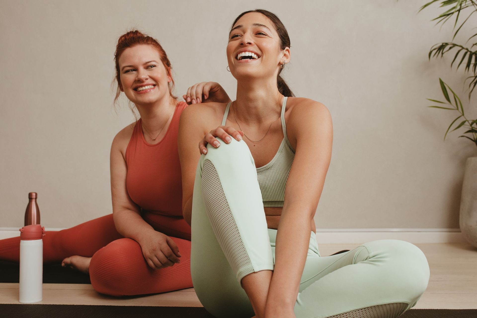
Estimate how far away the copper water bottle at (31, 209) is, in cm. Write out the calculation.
Edges: (32, 192), (32, 224)
Actual span ≈ 12.2 cm
Apparent span = 224 − 192 = 32 px
Focal length ≈ 380 px
Distance from the camera = focal length × actual span / apparent span = 380 × 12.2 / 32 = 144.9 cm
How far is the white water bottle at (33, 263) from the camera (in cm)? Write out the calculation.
Edges: (32, 224), (30, 303)
Actual span ≈ 26.2 cm
Apparent span = √((32 − 30)² + (303 − 224)²) = 79 px
Distance from the camera = focal length × actual span / apparent span = 380 × 26.2 / 79 = 126.0 cm
